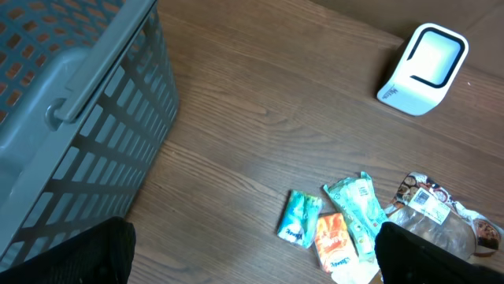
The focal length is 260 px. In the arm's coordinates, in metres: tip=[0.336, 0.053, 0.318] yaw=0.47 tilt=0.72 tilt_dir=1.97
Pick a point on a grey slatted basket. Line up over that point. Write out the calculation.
Grey slatted basket: at (90, 97)
Spot straight below the gripper: (238, 216)
Error right in the image ≈ -0.100 m
Error up in the image ≈ 0.077 m
Image right, in the arm's axes = (cos(yaw), sin(yaw)) = (cos(0.47), sin(0.47)) = (0.892, 0.453)
Image up, in the arm's axes = (-sin(yaw), cos(yaw)) = (-0.453, 0.892)
Move = error right * image right + error up * image up = -0.100 * (0.892, 0.453) + 0.077 * (-0.453, 0.892) = (-0.124, 0.023) m
Target = tip + move = (0.336, 0.053) + (-0.124, 0.023) = (0.212, 0.076) m
Length of the move = sqrt((-0.124)^2 + 0.023^2) = 0.126 m
Lined up before the move (within 0.02 m)? 0.126 >= 0.02, so no
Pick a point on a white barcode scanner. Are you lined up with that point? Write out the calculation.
White barcode scanner: at (413, 91)
Spot straight below the gripper: (238, 216)
Error right in the image ≈ 0.279 m
Error up in the image ≈ 0.197 m
Image right, in the arm's axes = (cos(yaw), sin(yaw)) = (cos(0.47), sin(0.47)) = (0.892, 0.453)
Image up, in the arm's axes = (-sin(yaw), cos(yaw)) = (-0.453, 0.892)
Move = error right * image right + error up * image up = 0.279 * (0.892, 0.453) + 0.197 * (-0.453, 0.892) = (0.160, 0.302) m
Target = tip + move = (0.336, 0.053) + (0.160, 0.302) = (0.496, 0.355) m
Length of the move = sqrt(0.160^2 + 0.302^2) = 0.342 m
Lined up (within 0.02 m)? 0.342 >= 0.02, so no
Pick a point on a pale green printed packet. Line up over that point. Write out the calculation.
Pale green printed packet: at (298, 225)
Spot straight below the gripper: (238, 216)
Error right in the image ≈ 0.089 m
Error up in the image ≈ -0.012 m
Image right, in the arm's axes = (cos(yaw), sin(yaw)) = (cos(0.47), sin(0.47)) = (0.892, 0.453)
Image up, in the arm's axes = (-sin(yaw), cos(yaw)) = (-0.453, 0.892)
Move = error right * image right + error up * image up = 0.089 * (0.892, 0.453) + (-0.012) * (-0.453, 0.892) = (0.085, 0.030) m
Target = tip + move = (0.336, 0.053) + (0.085, 0.030) = (0.421, 0.083) m
Length of the move = sqrt(0.085^2 + 0.030^2) = 0.090 m
Lined up before the move (within 0.02 m)? 0.090 >= 0.02, so no
